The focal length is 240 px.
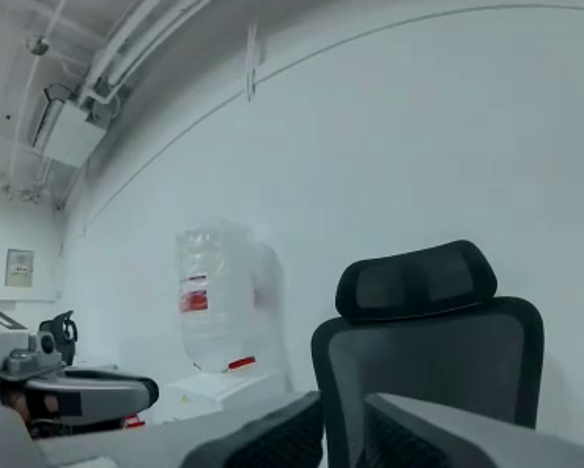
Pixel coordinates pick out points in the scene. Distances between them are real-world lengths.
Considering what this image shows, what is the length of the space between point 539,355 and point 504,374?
3.26 inches

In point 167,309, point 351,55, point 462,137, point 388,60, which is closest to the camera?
point 462,137

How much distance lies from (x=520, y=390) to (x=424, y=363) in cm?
21.9

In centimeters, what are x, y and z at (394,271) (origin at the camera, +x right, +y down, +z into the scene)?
(25.0, 8.9, 54.1)

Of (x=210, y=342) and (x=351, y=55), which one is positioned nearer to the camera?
(x=210, y=342)

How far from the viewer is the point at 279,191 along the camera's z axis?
0.928 m

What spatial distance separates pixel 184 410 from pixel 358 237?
2.427 feet

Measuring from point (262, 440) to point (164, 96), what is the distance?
8.028 feet

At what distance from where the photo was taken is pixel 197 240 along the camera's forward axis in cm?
74.5

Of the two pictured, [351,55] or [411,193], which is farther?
[351,55]

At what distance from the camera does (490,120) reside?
0.566m

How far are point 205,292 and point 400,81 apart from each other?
977 millimetres

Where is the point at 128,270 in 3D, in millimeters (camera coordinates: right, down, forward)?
(-1148, 210, 1547)

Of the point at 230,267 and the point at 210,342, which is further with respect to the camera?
the point at 230,267

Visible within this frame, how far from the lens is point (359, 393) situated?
45.7 cm

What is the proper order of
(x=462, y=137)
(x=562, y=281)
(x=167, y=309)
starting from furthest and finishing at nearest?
(x=167, y=309)
(x=462, y=137)
(x=562, y=281)

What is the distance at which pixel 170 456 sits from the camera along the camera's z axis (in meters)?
0.041

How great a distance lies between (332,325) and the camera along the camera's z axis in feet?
1.850

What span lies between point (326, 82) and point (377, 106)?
0.284 meters

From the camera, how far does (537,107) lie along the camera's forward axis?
1.590 feet

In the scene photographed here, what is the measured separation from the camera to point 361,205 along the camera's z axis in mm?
733

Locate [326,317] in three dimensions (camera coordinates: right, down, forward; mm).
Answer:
(104, 260, 707)

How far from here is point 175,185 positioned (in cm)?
137.8
